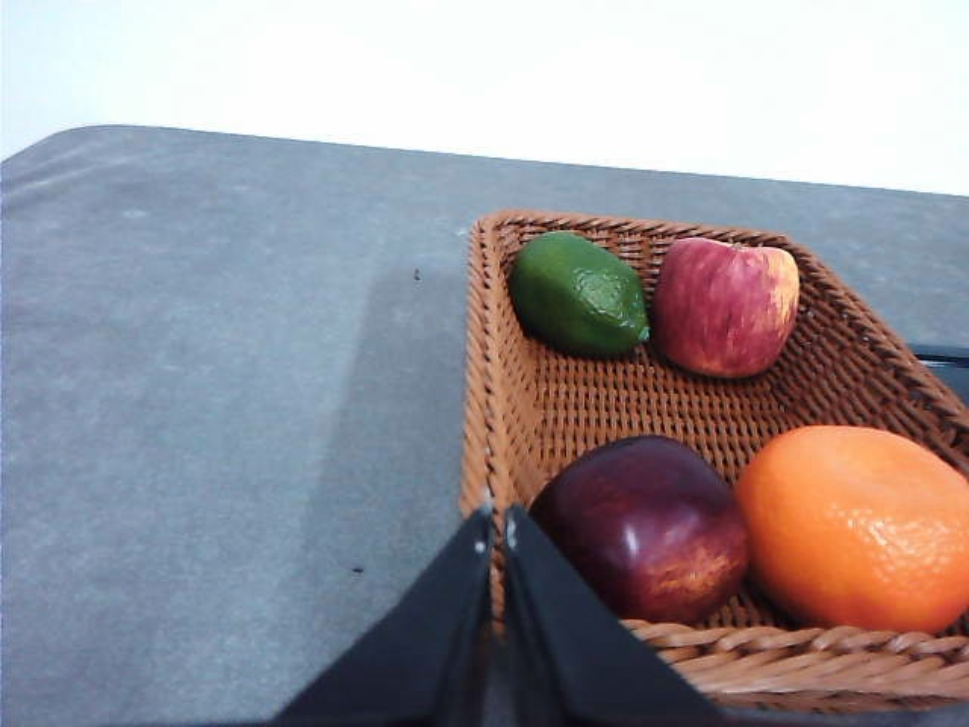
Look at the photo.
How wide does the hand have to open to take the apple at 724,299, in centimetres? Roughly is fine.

7

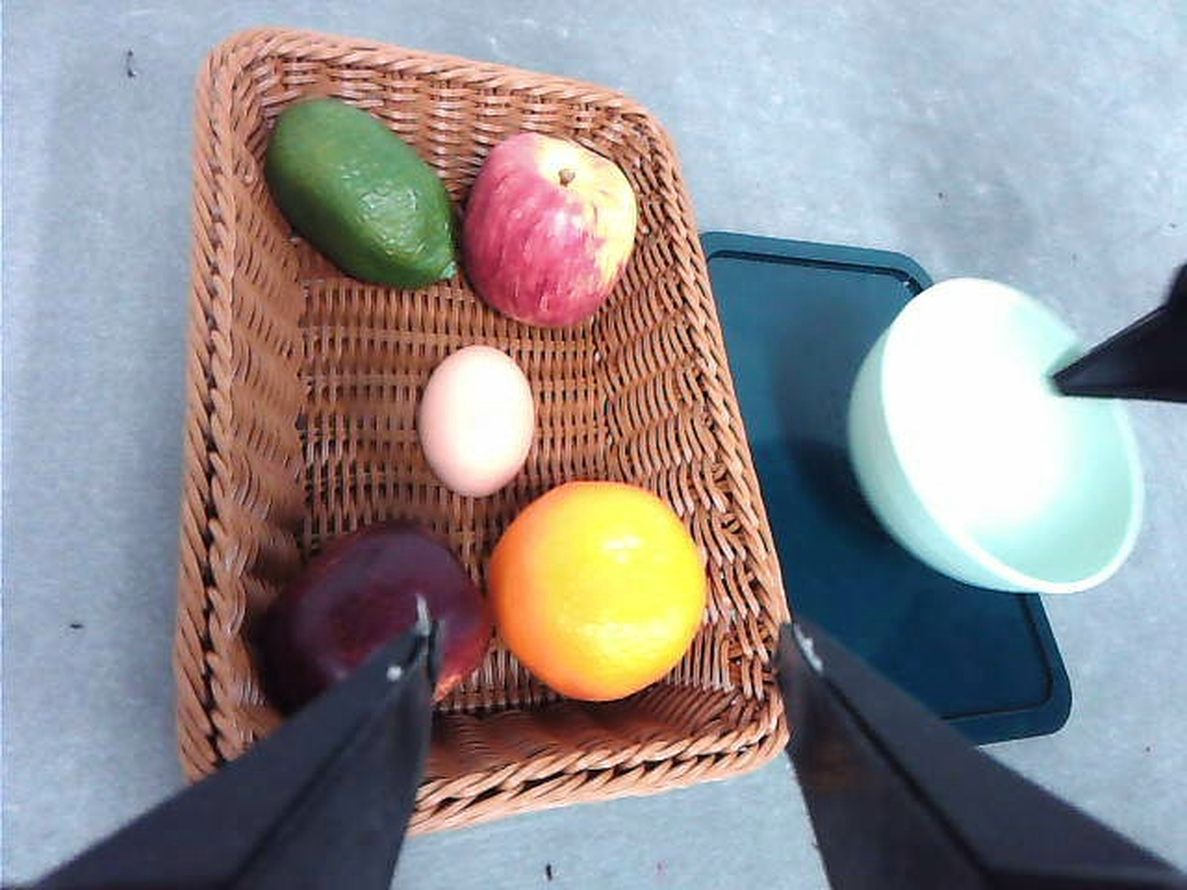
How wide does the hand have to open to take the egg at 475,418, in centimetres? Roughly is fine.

4

